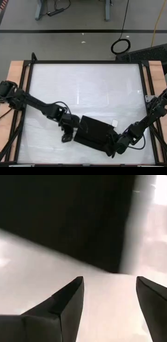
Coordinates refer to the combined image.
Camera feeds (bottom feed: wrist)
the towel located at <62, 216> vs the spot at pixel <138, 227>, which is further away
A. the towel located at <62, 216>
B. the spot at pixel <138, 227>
B.
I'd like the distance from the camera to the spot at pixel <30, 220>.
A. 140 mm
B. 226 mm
A.
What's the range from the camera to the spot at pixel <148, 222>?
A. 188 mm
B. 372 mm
A.
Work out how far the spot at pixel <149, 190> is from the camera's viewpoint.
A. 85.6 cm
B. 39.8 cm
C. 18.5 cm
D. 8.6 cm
C.
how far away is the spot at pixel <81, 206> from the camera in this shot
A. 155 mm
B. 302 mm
A.
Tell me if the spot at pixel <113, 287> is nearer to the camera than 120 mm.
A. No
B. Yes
A.
